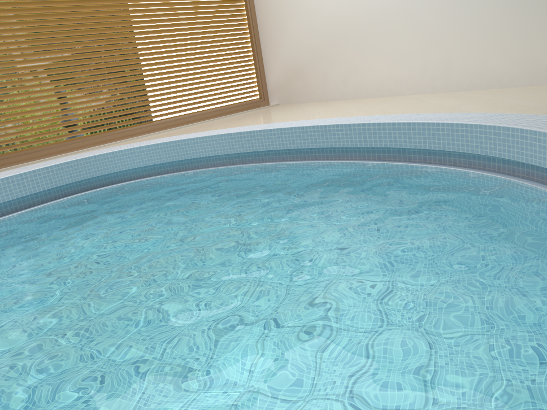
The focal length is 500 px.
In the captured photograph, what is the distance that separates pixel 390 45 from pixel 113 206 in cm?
414

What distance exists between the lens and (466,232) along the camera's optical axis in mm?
2388

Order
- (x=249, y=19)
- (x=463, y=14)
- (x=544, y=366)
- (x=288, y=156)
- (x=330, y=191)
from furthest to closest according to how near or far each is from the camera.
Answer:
(x=249, y=19), (x=463, y=14), (x=288, y=156), (x=330, y=191), (x=544, y=366)

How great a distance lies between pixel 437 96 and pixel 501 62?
0.74 meters

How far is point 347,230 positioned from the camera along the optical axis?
2.66 m

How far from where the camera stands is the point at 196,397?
1483mm

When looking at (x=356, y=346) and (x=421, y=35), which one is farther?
(x=421, y=35)

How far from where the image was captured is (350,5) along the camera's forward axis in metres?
6.57

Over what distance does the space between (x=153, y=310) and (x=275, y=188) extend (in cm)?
188

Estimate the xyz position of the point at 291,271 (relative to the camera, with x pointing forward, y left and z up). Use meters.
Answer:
(2.26, -0.08, -0.30)

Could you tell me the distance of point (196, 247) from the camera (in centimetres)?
278

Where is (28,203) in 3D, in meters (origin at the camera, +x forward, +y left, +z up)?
(4.48, 2.20, 0.02)

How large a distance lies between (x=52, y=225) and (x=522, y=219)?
10.3 feet

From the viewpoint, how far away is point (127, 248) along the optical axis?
2937mm

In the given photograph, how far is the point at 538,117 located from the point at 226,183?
2344 millimetres

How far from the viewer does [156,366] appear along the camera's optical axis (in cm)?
168

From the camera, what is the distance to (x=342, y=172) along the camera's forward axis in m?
3.97

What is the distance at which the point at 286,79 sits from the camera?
7734 mm

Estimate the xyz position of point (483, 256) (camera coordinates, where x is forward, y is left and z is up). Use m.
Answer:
(2.12, -0.88, -0.22)

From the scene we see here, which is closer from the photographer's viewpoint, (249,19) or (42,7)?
(42,7)

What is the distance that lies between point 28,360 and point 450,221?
2006 millimetres

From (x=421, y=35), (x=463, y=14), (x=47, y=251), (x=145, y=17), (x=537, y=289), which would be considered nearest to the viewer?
(x=537, y=289)

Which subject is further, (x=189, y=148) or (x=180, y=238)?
(x=189, y=148)
